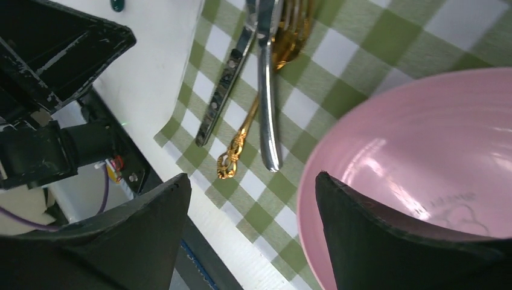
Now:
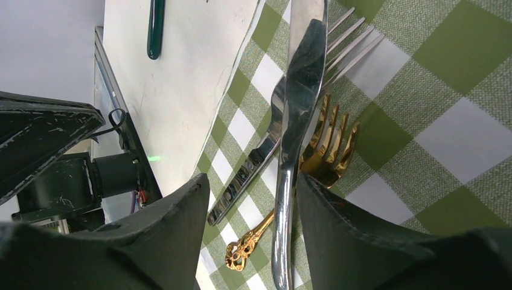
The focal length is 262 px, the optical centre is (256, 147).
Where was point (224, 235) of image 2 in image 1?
[213, 153]
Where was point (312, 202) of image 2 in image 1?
on the gripper
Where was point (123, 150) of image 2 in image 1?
[90, 121]
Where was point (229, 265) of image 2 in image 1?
[221, 176]
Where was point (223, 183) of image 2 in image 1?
[206, 103]
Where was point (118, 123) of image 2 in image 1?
[79, 97]
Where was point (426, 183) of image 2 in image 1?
[363, 19]
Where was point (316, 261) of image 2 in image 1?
on the gripper
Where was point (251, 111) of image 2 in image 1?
[225, 22]
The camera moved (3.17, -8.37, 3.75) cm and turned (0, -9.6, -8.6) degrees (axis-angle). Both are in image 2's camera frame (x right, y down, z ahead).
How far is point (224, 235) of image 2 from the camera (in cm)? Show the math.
Same point in image 1: (213, 153)
Lens distortion: small
Without the rotation = (213, 153) rotated by (0, 9.6, 8.6) degrees = (257, 150)
Shift in y = 150 - 235 = -85 px
Pixels from centre = 150 - 147 = 3 px
Depth = (focal length * move down - pixels from centre * move ahead) / shift = (262 * (-8.37) - 3 * 3.75) / (-85) = (-2192.94 - 11.25) / (-85) = -2204.19 / (-85) = 25.9 cm
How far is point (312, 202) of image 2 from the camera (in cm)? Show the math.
Same point in image 1: it moves with the camera, so can't triangulate
Depth ≈ 11.4 cm
